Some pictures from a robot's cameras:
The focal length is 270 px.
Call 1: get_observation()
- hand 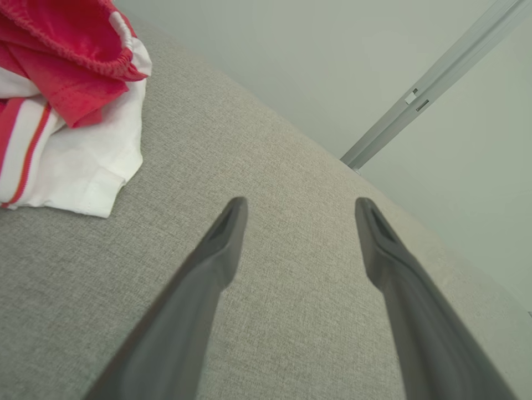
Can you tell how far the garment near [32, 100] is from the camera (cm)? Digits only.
16.5

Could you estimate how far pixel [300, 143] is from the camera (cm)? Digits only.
38.3

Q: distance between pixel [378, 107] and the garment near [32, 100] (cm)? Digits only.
66.6

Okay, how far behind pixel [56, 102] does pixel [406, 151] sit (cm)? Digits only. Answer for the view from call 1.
54.4

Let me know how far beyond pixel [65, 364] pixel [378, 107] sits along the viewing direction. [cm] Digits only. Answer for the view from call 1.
51.5

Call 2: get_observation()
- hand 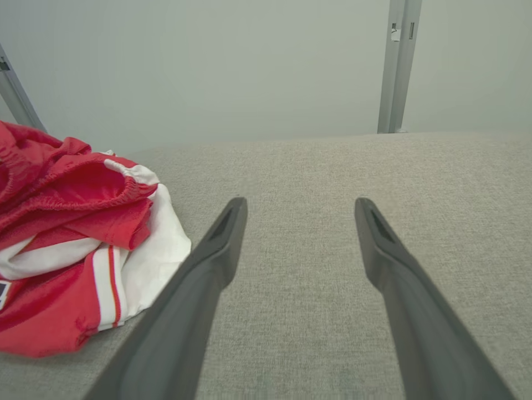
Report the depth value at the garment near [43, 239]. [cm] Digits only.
21.3

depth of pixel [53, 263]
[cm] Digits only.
21.0

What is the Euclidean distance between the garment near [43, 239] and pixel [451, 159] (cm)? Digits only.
42.1

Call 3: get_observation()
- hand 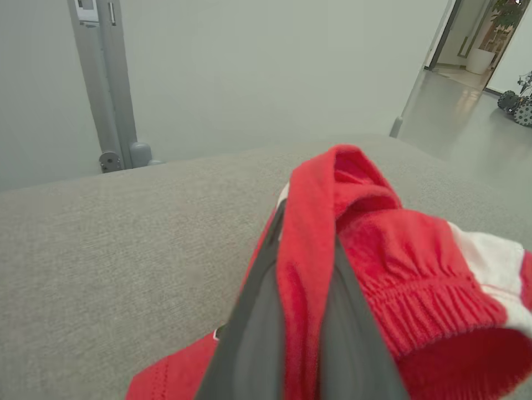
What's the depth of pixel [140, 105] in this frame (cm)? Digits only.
57.0

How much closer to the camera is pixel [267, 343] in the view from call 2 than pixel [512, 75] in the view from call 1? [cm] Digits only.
35.4

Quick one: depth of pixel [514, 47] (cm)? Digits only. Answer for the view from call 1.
50.3

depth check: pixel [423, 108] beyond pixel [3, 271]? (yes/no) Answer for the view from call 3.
yes

